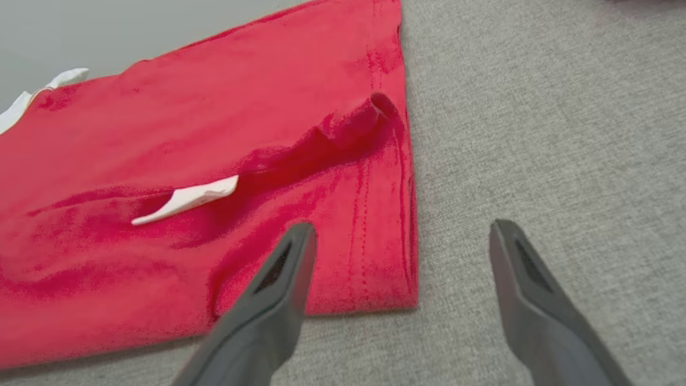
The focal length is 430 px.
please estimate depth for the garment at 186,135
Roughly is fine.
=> 22 cm
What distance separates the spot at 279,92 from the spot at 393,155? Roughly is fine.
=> 9 cm
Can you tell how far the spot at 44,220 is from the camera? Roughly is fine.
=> 19 cm
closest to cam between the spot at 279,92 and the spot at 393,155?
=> the spot at 393,155
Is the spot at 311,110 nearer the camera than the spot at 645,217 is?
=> nope
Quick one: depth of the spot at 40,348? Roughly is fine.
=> 17 cm
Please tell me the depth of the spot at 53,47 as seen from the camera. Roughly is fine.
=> 67 cm
